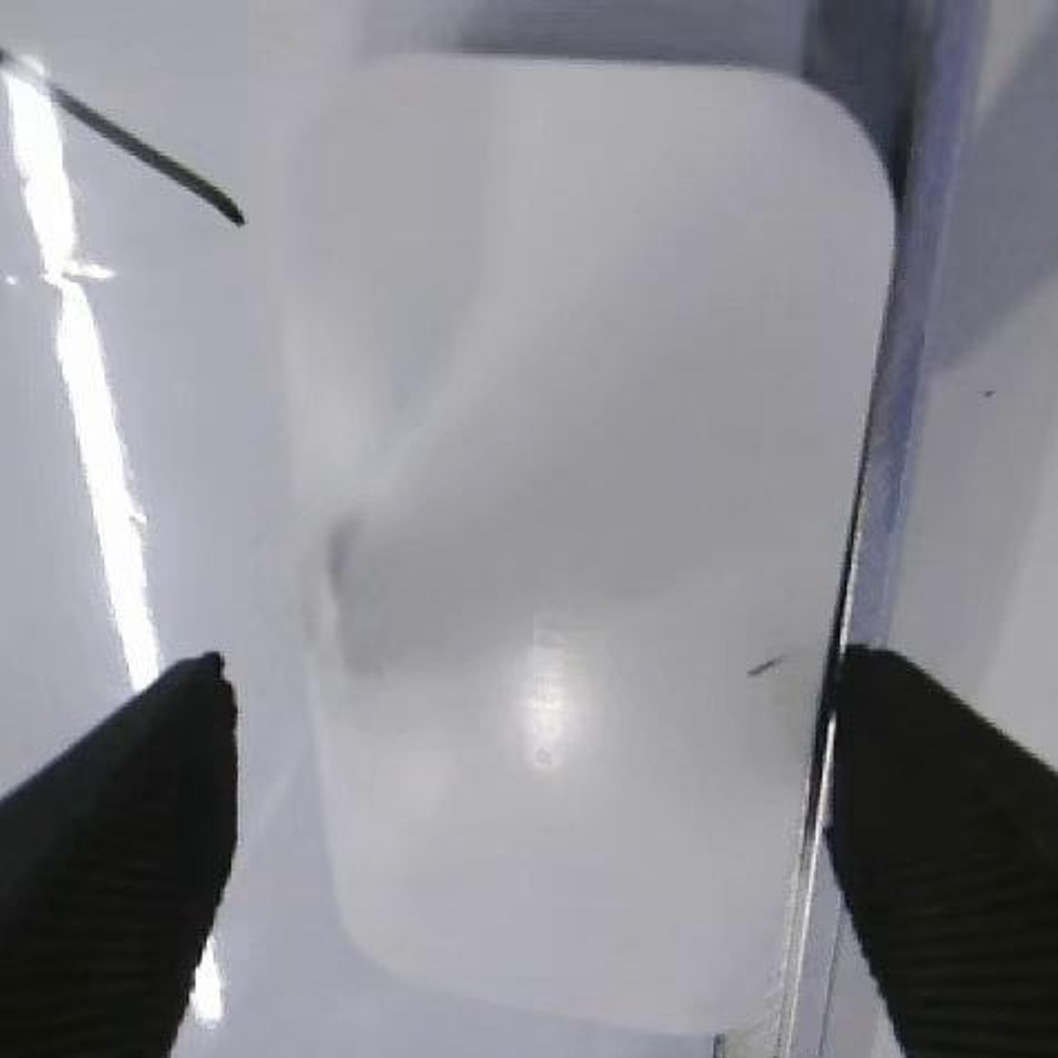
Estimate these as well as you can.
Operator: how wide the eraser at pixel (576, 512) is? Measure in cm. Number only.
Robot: 6.1
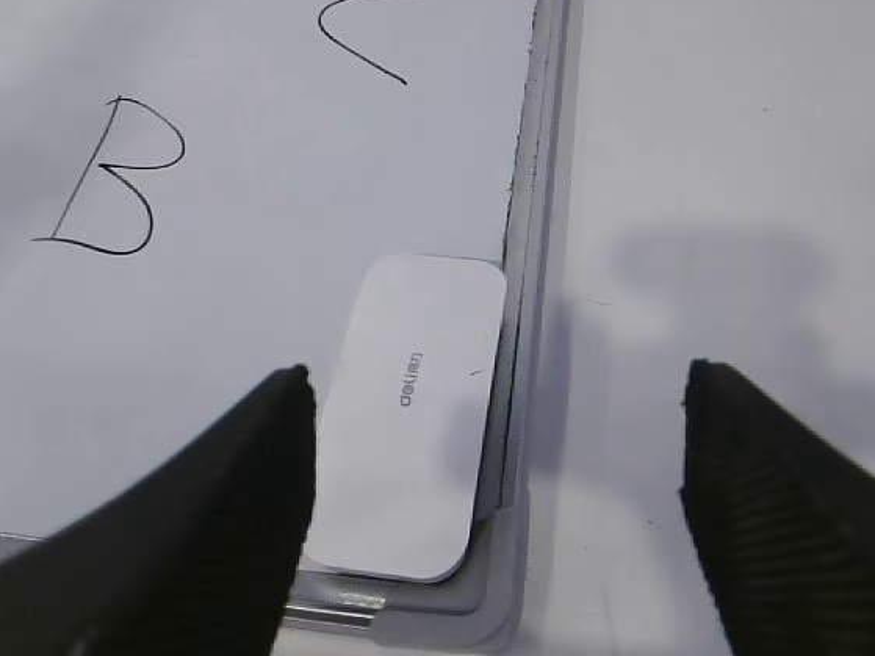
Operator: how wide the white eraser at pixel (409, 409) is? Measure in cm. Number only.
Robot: 6.0
